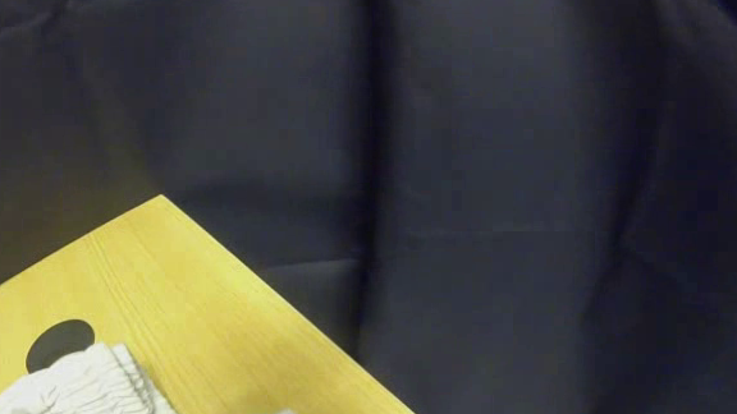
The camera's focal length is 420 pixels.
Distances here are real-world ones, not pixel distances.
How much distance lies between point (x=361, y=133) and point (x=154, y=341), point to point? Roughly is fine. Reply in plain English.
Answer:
Straight line: 12in.
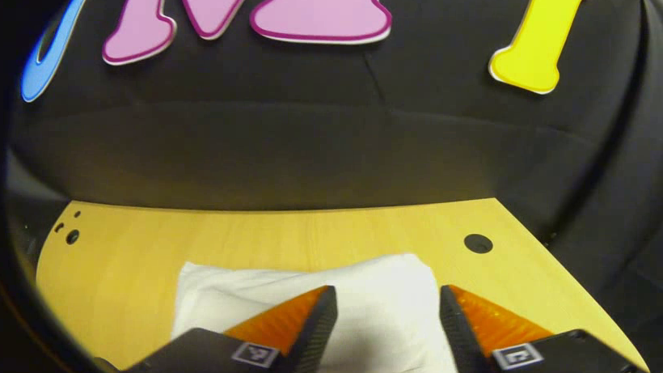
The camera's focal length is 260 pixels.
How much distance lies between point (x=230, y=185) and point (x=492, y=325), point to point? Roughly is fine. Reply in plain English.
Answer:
Straight line: 15in.
